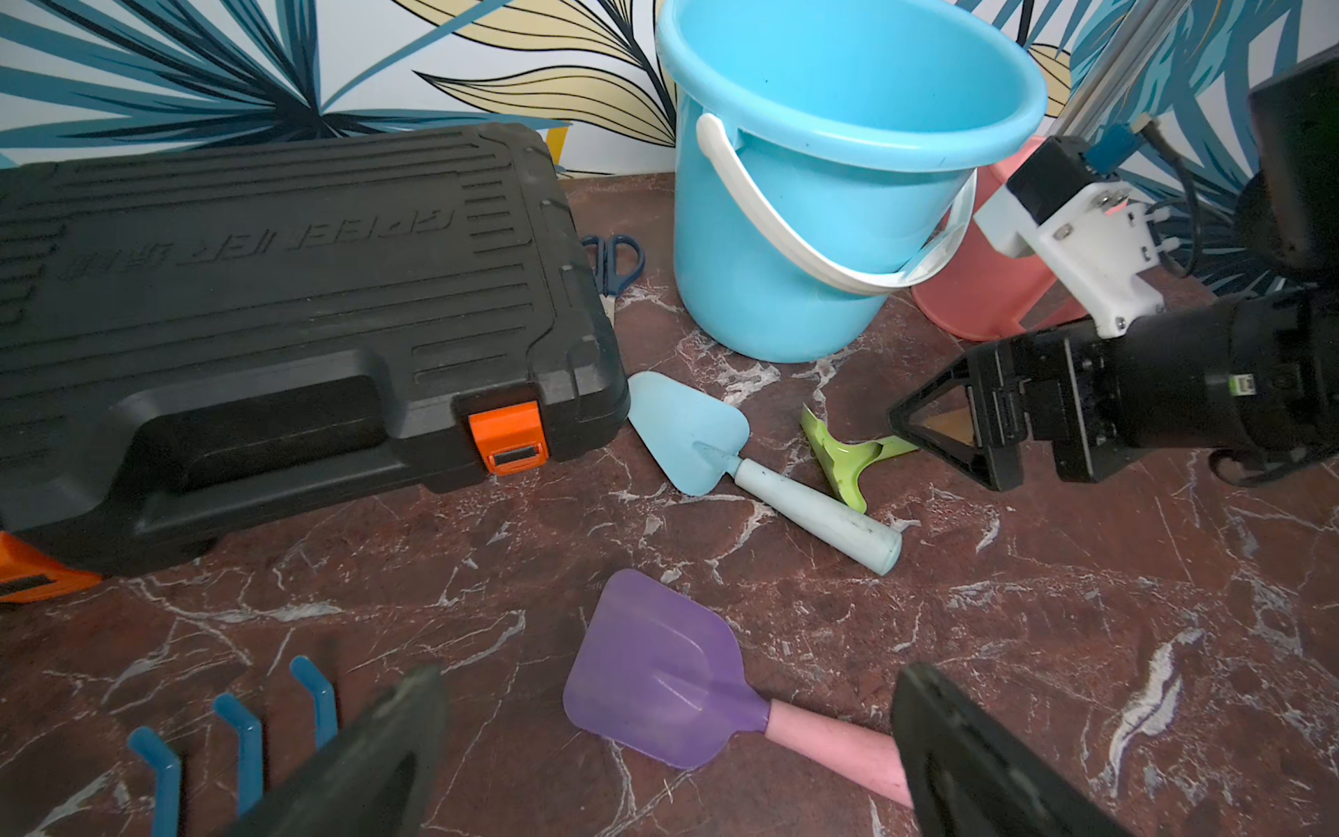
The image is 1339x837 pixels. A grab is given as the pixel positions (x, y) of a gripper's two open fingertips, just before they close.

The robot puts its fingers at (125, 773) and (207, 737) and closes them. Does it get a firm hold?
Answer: Yes

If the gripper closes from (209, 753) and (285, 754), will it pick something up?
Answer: No

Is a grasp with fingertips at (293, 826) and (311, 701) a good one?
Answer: No

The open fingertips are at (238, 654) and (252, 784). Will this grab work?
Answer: Yes

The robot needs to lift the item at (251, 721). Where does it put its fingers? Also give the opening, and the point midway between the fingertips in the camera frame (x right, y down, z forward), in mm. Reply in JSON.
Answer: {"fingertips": [[204, 741], [285, 691]], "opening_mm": 34, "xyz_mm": [-202, 134, 223]}

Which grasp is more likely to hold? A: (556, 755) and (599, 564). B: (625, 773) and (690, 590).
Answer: B

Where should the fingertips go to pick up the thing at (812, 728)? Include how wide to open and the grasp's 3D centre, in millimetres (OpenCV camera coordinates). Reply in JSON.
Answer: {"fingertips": [[660, 792], [722, 604]], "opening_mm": 89, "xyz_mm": [14, 135, 248]}

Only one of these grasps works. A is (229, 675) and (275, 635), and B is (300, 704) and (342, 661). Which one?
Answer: B

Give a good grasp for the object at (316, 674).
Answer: [[297, 702], [345, 667]]

